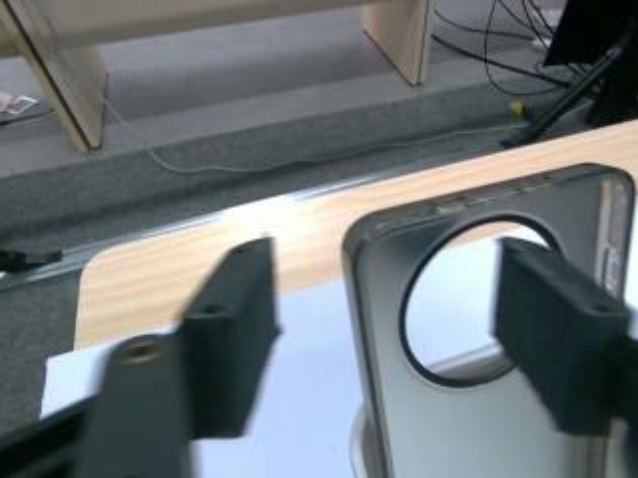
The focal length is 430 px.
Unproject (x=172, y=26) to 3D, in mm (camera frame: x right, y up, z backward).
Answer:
(-446, 651, -1358)

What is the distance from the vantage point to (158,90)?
180.2cm

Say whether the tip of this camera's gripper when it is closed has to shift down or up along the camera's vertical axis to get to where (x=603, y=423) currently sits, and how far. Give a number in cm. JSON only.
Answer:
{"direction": "down", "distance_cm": 2.5}

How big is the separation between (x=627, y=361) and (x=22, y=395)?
46.98 inches

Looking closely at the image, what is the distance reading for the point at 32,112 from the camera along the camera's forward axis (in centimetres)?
176.7

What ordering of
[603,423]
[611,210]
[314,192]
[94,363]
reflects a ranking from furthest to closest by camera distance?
[314,192], [94,363], [611,210], [603,423]

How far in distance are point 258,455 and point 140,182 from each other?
1.36 m

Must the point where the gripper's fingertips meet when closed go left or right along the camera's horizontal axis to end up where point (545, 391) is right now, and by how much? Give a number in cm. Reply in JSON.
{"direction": "right", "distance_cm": 2.5}

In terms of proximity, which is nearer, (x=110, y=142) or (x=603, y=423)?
(x=603, y=423)

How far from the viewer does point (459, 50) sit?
1.84 m

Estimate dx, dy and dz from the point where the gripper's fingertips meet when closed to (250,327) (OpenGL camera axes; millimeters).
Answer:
(-31, -9, 32)

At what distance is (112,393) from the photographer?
0.194ft

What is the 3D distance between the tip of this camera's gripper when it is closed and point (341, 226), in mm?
227

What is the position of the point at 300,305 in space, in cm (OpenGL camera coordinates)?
(-1.1, -4.1, -27.0)

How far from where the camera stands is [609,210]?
11.4 cm

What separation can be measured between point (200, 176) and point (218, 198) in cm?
12.7

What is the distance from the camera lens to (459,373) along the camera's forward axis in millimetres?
130

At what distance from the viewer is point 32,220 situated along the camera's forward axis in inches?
53.63

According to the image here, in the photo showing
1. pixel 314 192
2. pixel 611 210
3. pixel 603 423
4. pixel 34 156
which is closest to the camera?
pixel 603 423

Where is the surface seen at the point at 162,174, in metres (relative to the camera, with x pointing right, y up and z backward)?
(-0.506, 0.211, -1.452)

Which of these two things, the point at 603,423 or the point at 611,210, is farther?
the point at 611,210

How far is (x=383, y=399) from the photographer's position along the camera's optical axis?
11.4cm

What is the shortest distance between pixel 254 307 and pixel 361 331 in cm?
3.4

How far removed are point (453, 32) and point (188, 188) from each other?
1.42m

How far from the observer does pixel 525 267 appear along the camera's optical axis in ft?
0.28

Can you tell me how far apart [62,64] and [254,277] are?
5.383 ft

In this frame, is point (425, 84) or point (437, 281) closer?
point (437, 281)
